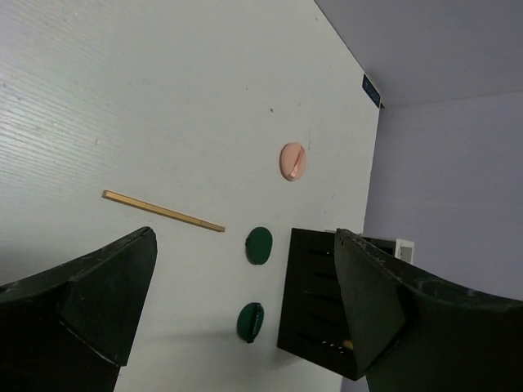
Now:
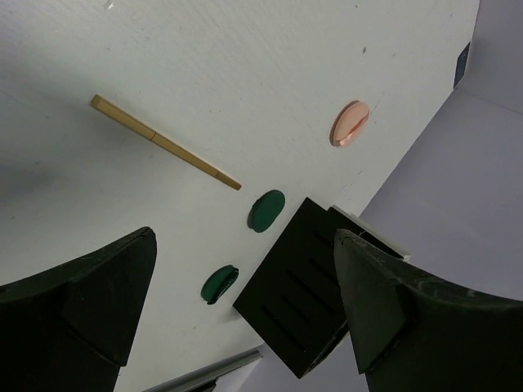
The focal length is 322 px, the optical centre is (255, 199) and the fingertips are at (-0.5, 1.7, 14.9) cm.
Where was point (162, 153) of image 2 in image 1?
[155, 216]
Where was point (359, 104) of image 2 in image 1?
[291, 145]
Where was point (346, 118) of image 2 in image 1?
[286, 157]
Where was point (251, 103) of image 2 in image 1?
[203, 169]
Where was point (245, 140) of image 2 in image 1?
[211, 194]
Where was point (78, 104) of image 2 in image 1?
[95, 198]
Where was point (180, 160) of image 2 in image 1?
[169, 219]
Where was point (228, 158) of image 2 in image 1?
[205, 210]
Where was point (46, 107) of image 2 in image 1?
[79, 204]
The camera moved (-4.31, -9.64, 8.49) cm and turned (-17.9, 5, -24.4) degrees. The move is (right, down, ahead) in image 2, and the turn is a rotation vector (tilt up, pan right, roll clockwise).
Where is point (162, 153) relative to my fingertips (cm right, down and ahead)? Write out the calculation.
Same point in image 1: (155, 216)
Lens distortion: small
Without the rotation = (155, 216) rotated by (17.9, -5, 24.4) degrees = (142, 61)
Disparity in y = 61 - 153 = -92 px
Pixels from centre = 61 - 199 = -138 px
Depth = (focal length * move down - pixels from centre * move ahead) / disparity = (322 * (-9.64) - (-138) * 8.49) / (-92) = (-3104.08 - (-1171.62)) / (-92) = -1932.46 / (-92) = 21.0 cm
Right of the camera = (x - centre x) * depth / focal length = (162 - 255) * 21.0 / 322 = -6.1 cm
Down from the camera = (y - centre y) * depth / focal length = (153 - 199) * 21.0 / 322 = -3.0 cm
Offset = (right, down, depth) - fingertips = (-6.1, -3.0, 21.0) - (-0.5, 1.7, 14.9) = (-5.6, -4.7, 6.1) cm
Between the fingers? no
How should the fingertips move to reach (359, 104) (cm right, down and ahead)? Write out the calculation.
Same point in image 1: (291, 145)
Lens distortion: small
Without the rotation = (291, 145) rotated by (17.9, -5, 24.4) degrees = (309, 53)
Disparity in y = 53 - 104 = -51 px
Pixels from centre = 53 - 199 = -146 px
Depth = (focal length * move down - pixels from centre * move ahead) / disparity = (322 * (-9.64) - (-146) * 8.49) / (-51) = (-3104.08 - (-1239.54)) / (-51) = -1864.54 / (-51) = 36.6 cm
Right of the camera = (x - centre x) * depth / focal length = (359 - 255) * 36.6 / 322 = 11.8 cm
Down from the camera = (y - centre y) * depth / focal length = (104 - 199) * 36.6 / 322 = -10.8 cm
Offset = (right, down, depth) - fingertips = (11.8, -10.8, 36.6) - (-0.5, 1.7, 14.9) = (12.3, -12.5, 21.7) cm
Between the fingers? no
